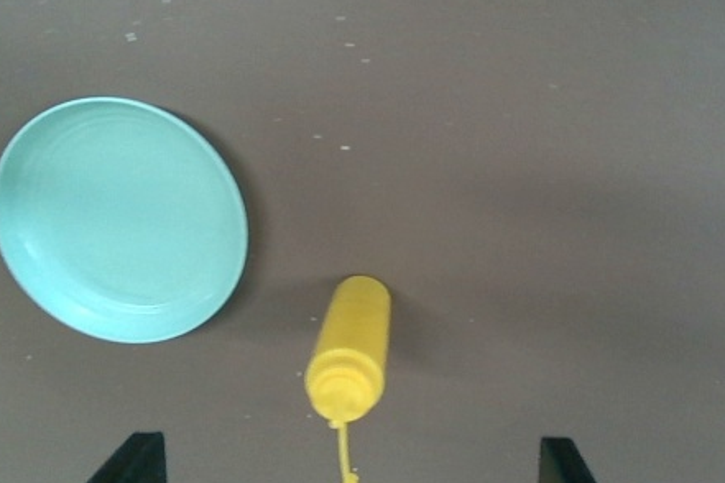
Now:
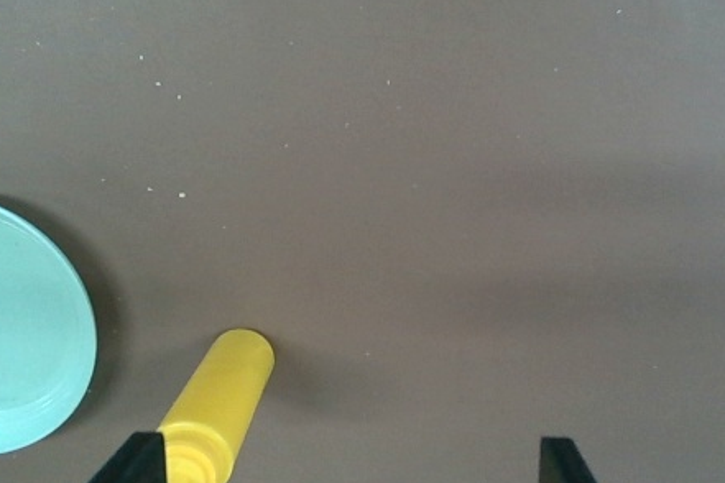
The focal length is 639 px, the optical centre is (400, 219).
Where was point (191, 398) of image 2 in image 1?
[342, 328]
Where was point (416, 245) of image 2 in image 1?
[541, 233]
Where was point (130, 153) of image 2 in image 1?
[309, 101]
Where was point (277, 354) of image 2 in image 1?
[394, 305]
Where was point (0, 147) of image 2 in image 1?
[194, 71]
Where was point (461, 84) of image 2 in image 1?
[616, 100]
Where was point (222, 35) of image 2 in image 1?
[418, 13]
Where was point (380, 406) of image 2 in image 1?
[472, 367]
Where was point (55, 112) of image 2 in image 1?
[250, 51]
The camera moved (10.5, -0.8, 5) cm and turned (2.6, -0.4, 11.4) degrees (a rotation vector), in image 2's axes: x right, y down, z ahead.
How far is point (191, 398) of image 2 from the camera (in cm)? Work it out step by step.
Match in image 1: (342, 328)
Lens distortion: small
Corrected for the turn = (342, 328) rotated by (-2.6, 0.4, -11.4) degrees = (372, 367)
Parallax in x = 372 - 191 = 181 px
Pixels from centre = 372 - 400 = -28 px
Depth = (focal length * move right - pixels from centre * move ahead) / parallax = (639 * 10.5 - (-28) * 5) / 181 = (6709.5 - (-140)) / 181 = 6849.5 / 181 = 37.8 cm
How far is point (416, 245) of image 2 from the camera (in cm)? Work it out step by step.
Match in image 1: (541, 233)
Lens distortion: small
Corrected for the turn = (541, 233) rotated by (-2.6, 0.4, -11.4) degrees = (549, 233)
Parallax in x = 549 - 416 = 133 px
Pixels from centre = 549 - 400 = 149 px
Depth = (focal length * move right - pixels from centre * move ahead) / parallax = (639 * 10.5 - 149 * 5) / 133 = (6709.5 - 745) / 133 = 5964.5 / 133 = 44.8 cm
